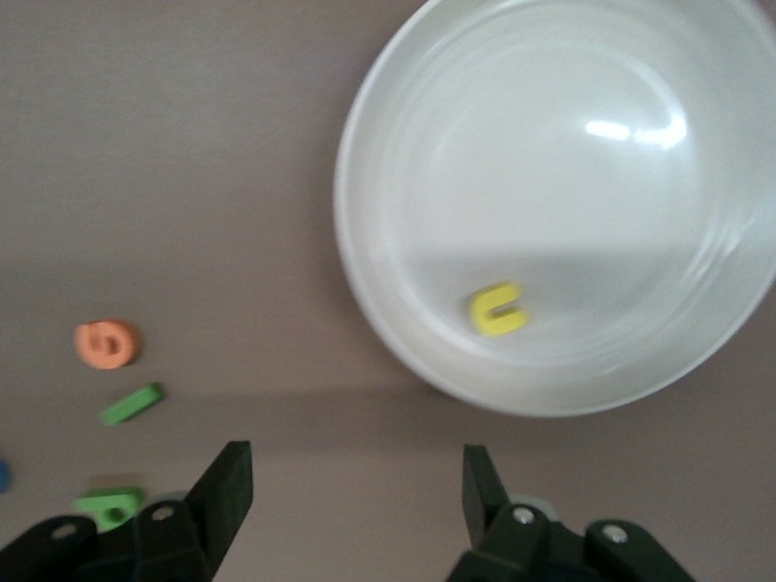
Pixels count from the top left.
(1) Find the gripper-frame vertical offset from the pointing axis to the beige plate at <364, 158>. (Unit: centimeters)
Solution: up 11.3
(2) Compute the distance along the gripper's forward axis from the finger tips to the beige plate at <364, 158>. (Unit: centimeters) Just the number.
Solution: 5.2
